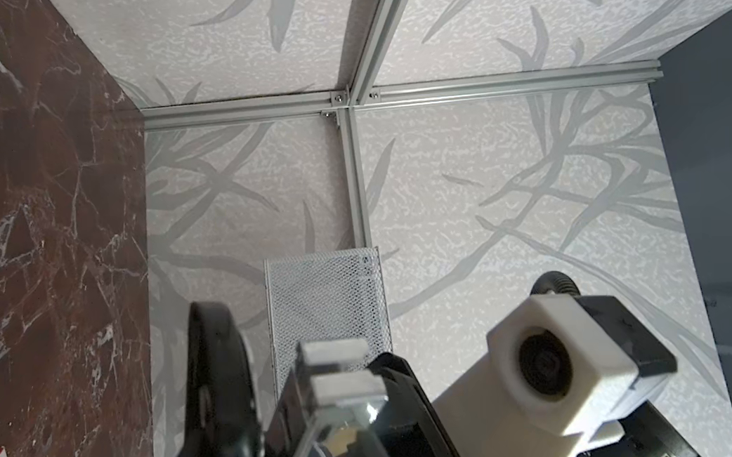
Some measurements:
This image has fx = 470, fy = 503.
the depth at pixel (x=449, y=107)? 90.7 centimeters.
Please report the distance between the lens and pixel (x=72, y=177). 46.4 centimeters.
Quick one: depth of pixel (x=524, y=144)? 92.8 centimeters.
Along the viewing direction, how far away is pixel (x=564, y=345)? 16.6 centimeters.
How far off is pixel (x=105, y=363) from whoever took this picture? 53.1 centimeters.
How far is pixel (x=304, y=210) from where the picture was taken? 84.4 centimeters.
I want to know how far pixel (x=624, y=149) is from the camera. 96.0 centimeters.
